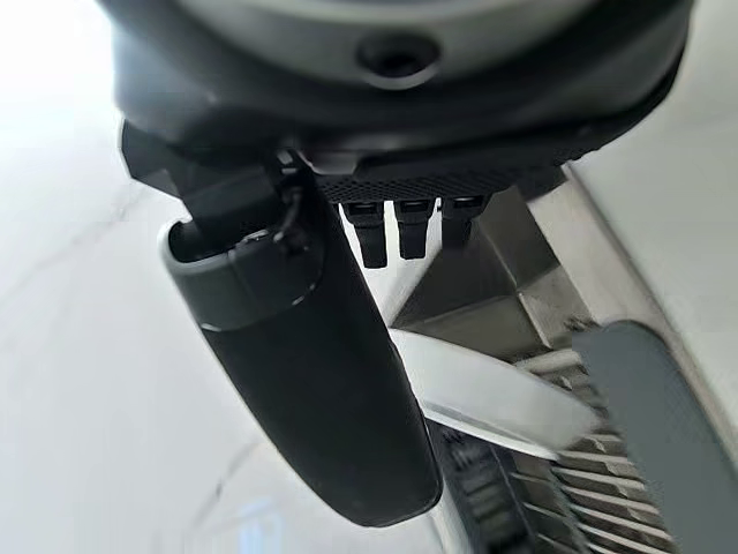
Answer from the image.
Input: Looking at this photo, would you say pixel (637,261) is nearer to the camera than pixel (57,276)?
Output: Yes.
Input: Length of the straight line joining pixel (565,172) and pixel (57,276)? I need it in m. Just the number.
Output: 0.68
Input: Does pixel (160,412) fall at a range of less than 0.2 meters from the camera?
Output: No.
